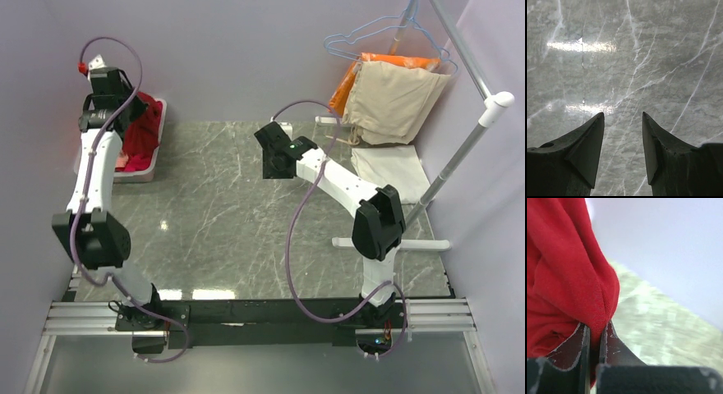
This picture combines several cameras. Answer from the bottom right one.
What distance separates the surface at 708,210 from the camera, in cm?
About 33.8 cm from the camera.
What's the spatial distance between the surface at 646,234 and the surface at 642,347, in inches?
Around 10.9 in.
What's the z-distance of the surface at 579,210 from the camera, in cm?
The depth is 16.5 cm.
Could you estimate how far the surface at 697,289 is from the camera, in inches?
21.4 in.
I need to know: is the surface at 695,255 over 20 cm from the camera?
yes
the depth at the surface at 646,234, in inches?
Depth: 17.0 in.
